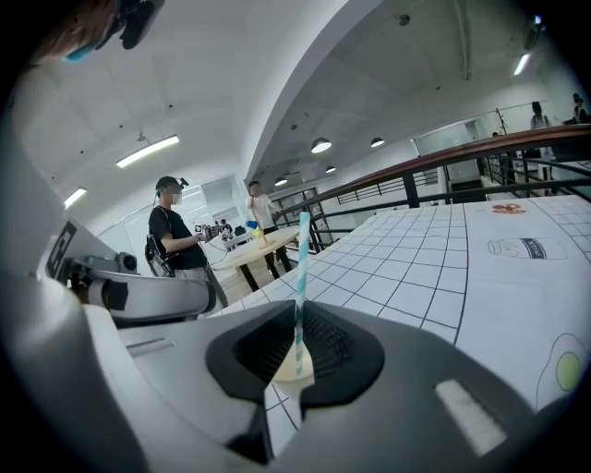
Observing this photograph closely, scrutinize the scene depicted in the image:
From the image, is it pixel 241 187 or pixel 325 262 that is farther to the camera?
pixel 241 187

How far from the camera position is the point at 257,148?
83.23 inches

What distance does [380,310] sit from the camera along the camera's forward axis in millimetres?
187

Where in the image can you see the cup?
(294, 367)

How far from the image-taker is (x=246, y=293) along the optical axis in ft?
7.177

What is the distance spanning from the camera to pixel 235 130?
2.677m

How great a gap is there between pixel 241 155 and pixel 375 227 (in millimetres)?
3510

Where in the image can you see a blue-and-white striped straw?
(300, 276)

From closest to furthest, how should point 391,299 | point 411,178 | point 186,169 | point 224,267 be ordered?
point 391,299, point 411,178, point 224,267, point 186,169

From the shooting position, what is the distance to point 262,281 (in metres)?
2.483

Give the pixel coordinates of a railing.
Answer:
(479,152)

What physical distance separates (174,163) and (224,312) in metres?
3.832

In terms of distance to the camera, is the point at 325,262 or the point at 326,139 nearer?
the point at 325,262

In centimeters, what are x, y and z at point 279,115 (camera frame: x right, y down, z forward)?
(-23.0, -148.8, 146.9)

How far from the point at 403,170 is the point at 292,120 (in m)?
3.665

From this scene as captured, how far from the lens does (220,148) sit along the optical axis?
2.921m

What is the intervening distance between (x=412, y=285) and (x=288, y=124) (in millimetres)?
4310

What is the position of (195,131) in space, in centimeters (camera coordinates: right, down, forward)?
(-231.4, -229.0, 233.0)

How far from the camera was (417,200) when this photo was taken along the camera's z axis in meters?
0.663

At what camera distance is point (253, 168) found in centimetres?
292.5
